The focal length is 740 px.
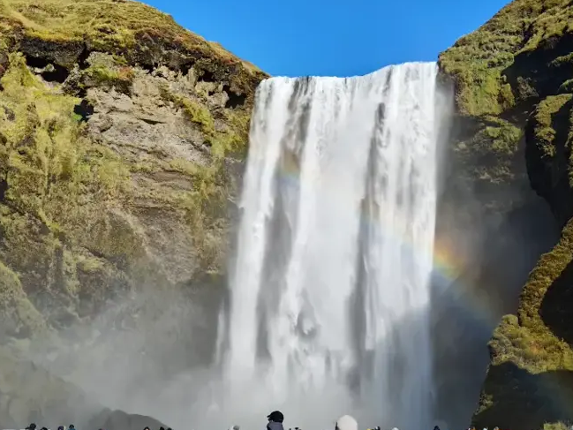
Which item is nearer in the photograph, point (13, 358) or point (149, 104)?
point (13, 358)

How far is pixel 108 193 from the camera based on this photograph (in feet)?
142

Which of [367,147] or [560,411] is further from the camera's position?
[367,147]

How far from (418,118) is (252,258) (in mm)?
13694

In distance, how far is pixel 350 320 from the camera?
1737 inches

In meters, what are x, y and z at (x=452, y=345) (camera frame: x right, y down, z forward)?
(9.31, 7.33, 41.23)

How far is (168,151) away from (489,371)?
82.5 ft

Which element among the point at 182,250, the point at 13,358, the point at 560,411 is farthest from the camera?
the point at 182,250

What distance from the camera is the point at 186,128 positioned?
47.0 m

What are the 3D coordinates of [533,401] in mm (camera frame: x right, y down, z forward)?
(8943, 6739, 26537)

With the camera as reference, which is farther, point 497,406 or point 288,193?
point 288,193

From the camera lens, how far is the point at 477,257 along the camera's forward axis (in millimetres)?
42326

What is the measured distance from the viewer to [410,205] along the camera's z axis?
146 ft

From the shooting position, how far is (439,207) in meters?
44.0

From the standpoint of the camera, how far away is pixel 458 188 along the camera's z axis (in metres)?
43.2

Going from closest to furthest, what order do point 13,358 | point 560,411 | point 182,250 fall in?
point 560,411, point 13,358, point 182,250

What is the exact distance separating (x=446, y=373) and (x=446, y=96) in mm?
16529

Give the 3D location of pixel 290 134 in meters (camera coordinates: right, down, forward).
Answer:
(0.24, -5.37, 49.15)

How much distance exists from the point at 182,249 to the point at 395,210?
13.2m

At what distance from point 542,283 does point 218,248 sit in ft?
73.8

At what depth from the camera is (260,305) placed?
46597 millimetres

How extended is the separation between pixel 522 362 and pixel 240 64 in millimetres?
30351

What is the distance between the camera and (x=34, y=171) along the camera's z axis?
4120 cm
